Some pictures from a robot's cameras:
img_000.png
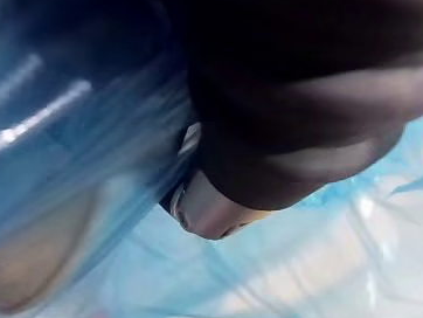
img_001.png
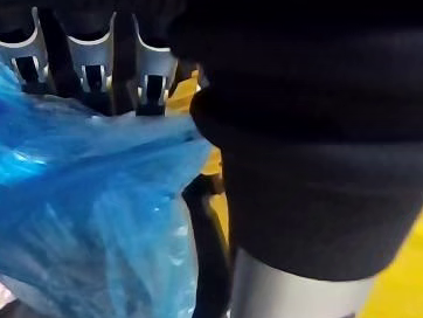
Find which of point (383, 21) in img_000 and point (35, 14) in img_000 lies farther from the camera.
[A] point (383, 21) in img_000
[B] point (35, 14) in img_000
B
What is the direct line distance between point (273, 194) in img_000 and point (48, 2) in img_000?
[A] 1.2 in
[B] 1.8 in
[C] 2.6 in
C
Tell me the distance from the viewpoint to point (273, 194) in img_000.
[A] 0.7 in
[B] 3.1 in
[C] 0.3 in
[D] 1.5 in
B
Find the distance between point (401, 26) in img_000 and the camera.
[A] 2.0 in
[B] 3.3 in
A
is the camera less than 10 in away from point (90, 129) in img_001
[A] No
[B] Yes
B
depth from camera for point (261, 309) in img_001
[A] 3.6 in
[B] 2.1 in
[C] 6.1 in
A
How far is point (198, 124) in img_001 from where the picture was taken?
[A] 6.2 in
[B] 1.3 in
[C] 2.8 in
C
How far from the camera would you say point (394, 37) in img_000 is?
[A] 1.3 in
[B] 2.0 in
B
